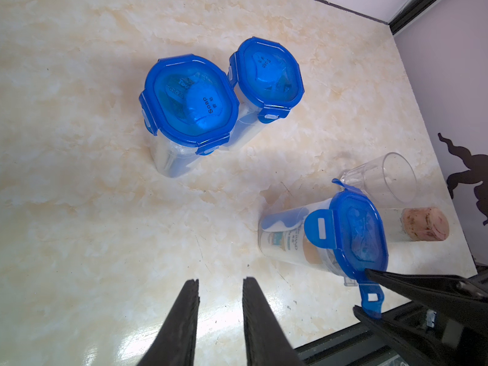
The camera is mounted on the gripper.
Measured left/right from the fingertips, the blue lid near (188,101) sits 2.6 cm left.
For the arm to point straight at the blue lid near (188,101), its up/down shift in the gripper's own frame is 6.2 cm up.
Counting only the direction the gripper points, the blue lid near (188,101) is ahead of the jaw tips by 12.4 cm.
